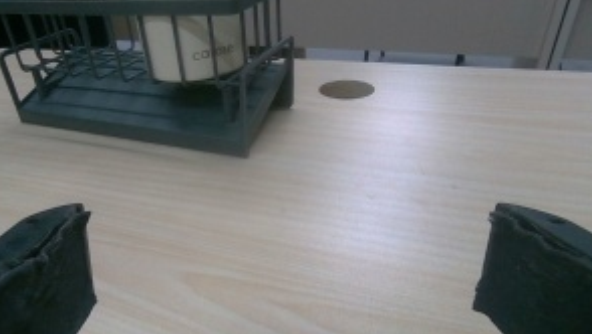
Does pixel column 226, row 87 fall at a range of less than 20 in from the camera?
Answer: Yes
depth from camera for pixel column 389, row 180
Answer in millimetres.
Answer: Pixel column 389, row 180 sits about 281 mm away.
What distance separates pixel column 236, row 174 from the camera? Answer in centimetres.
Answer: Around 28.8 cm.
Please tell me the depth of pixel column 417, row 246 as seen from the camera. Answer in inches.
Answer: Depth: 8.9 in.
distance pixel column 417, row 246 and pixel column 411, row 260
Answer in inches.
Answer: It's about 0.5 in.
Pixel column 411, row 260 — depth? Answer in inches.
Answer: Around 8.5 in.
